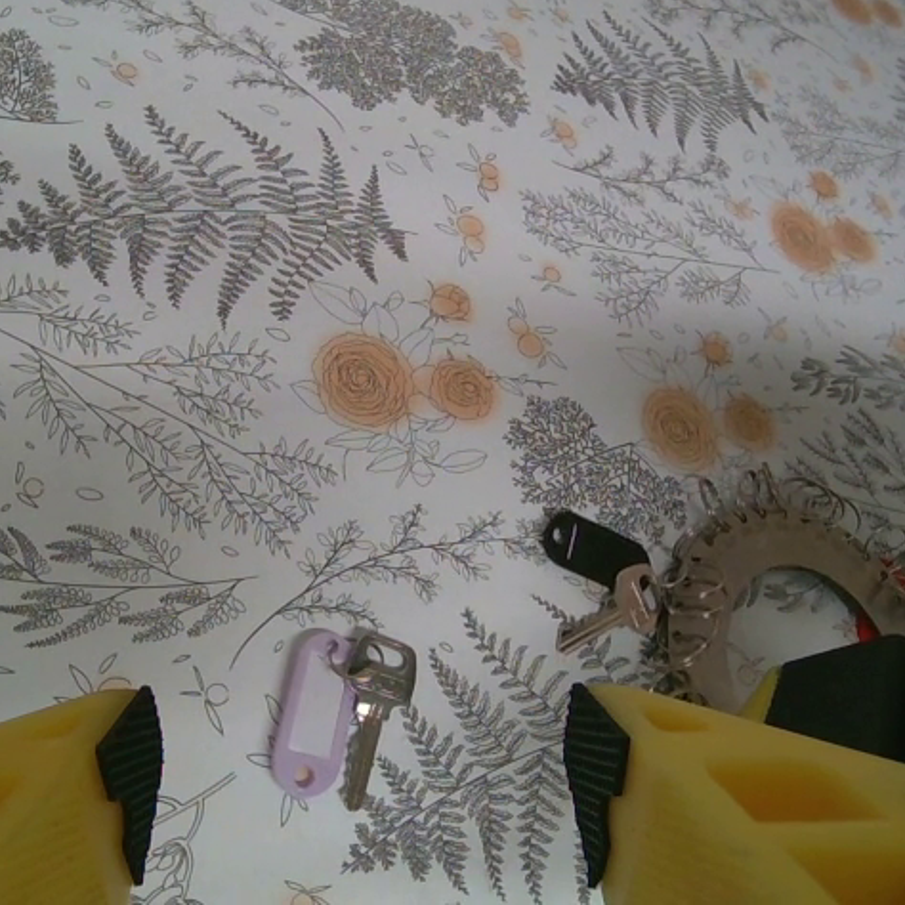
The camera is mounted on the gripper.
Suppose something hits the purple-tagged key located at x=310, y=715 on the side next to the black-headed key located at x=596, y=547. Does the purple-tagged key located at x=310, y=715 move right or left in the image?
1: left 2: right

1: left

Which side of the black-headed key located at x=596, y=547 needs a block so the purple-tagged key located at x=310, y=715 can't slide sideways into it, left or right, from the camera's view?
1: left 2: right

1: left

